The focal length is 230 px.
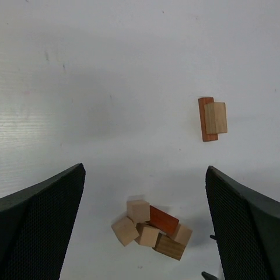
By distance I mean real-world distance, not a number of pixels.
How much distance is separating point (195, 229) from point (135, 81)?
0.310 meters

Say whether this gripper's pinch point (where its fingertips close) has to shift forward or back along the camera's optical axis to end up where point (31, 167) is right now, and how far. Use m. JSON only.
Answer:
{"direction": "forward", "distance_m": 0.191}

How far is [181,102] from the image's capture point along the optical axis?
449 mm

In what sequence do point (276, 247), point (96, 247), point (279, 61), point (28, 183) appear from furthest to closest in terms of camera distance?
point (279, 61)
point (96, 247)
point (28, 183)
point (276, 247)

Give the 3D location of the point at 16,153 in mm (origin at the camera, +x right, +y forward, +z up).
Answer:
(-176, 334, -20)

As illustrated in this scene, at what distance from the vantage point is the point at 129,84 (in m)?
0.407

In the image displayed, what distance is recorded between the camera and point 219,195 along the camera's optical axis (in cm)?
11.4

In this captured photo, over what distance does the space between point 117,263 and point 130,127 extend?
0.763 ft

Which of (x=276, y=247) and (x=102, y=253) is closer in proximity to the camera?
(x=276, y=247)

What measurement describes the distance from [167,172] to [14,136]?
0.259 metres

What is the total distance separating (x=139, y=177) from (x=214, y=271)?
0.868 feet

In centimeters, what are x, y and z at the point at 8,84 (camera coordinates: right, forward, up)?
(-18.7, 33.4, 7.9)

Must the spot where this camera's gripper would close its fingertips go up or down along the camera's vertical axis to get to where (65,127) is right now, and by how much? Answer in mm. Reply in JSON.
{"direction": "up", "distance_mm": 37}

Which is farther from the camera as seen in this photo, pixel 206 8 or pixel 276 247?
pixel 206 8

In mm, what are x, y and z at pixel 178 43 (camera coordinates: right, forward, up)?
(78, 453, 193)

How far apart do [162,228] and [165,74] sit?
0.925 feet

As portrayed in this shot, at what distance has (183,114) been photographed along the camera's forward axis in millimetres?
449

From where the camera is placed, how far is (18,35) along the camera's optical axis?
341mm

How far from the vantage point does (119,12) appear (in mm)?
405

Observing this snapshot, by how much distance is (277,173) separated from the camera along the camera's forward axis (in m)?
0.554

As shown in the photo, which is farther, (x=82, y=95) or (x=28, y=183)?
(x=82, y=95)

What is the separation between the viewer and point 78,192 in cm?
14.1

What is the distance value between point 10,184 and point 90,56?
0.231 metres

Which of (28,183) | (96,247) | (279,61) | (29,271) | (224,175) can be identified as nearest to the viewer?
(29,271)

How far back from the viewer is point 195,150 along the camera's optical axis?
1.499 ft

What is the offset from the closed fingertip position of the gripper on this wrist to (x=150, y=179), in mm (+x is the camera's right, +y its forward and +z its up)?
(18, 265, -53)

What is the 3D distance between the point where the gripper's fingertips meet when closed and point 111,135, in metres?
0.247
